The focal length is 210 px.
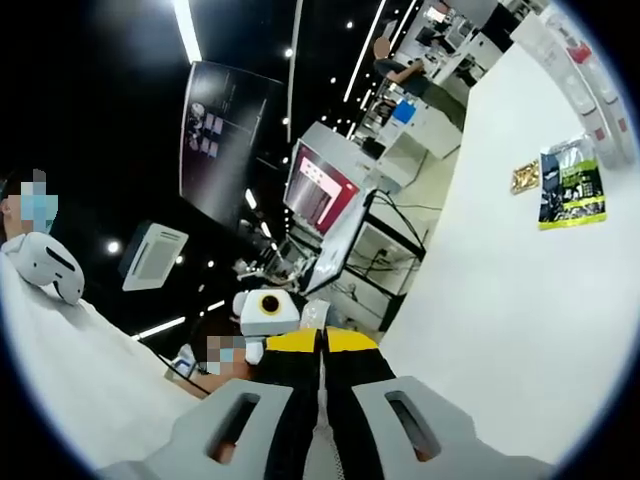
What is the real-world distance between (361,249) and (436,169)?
170.9 cm

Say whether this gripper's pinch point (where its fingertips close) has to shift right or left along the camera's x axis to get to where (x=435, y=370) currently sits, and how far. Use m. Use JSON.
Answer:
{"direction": "right", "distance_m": 0.150}

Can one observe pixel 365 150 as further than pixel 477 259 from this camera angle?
Yes

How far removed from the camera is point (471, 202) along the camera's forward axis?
1.219 feet

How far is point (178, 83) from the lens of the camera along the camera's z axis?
4.288 feet

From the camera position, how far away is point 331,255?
1.843 ft

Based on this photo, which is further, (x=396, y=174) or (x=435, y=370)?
(x=396, y=174)

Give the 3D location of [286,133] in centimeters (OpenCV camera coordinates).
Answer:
(-78.0, -224.7, 421.2)

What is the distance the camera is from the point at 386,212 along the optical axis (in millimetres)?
2001

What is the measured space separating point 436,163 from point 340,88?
348.8cm

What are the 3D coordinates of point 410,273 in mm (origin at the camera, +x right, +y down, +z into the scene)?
(840, 356, 1872)

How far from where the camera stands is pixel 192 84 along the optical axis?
0.456m

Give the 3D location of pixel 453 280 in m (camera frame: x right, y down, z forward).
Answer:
(0.229, 0.078, 0.313)

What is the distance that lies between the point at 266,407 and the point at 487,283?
0.315 meters

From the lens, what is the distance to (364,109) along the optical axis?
477.7 cm

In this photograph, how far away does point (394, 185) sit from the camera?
4023 millimetres

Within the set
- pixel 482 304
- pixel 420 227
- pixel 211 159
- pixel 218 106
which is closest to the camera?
pixel 482 304

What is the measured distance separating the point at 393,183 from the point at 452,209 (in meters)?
3.852

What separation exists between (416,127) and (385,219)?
5.006 feet

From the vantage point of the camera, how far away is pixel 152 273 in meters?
2.042

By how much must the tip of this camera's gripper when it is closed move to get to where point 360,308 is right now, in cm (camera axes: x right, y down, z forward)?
(31.6, 56.3, 158.6)

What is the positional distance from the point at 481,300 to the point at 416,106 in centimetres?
315.9

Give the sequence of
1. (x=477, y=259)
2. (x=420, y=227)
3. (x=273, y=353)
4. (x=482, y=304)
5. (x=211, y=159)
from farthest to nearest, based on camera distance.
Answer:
(x=420, y=227), (x=211, y=159), (x=477, y=259), (x=482, y=304), (x=273, y=353)

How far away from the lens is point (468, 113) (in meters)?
0.589

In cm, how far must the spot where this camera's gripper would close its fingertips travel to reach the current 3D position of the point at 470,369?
20.6

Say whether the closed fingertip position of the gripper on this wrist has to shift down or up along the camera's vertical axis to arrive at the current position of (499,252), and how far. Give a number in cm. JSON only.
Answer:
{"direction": "up", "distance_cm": 3.1}

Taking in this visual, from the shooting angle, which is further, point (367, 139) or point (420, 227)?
point (367, 139)
